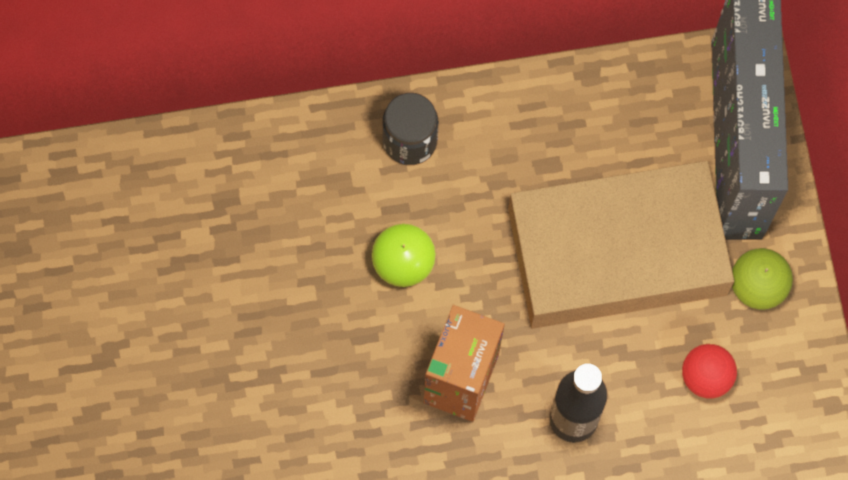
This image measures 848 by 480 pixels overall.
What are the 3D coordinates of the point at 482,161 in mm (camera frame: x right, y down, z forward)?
(73, -98, 3251)

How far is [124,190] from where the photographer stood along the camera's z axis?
3.23 meters

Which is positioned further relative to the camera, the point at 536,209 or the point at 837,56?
the point at 837,56

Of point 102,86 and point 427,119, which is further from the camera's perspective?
point 102,86

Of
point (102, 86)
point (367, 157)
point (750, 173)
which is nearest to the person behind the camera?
point (750, 173)

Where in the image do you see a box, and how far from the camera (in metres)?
(749, 117), 3.041 metres

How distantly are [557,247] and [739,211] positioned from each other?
0.733ft

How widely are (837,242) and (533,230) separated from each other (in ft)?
3.87

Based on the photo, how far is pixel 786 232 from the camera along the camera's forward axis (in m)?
3.23

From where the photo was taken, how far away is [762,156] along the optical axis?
9.936 feet

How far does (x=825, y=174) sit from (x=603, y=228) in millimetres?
1169

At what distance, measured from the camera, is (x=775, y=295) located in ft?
10.33

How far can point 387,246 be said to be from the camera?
315.0 centimetres

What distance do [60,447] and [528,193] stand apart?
64.6cm

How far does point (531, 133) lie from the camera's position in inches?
128.40

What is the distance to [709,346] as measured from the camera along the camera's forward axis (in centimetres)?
313.5

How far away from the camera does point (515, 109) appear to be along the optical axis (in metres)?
3.27

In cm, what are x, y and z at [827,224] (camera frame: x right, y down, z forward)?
(65.4, -2.5, 421.2)
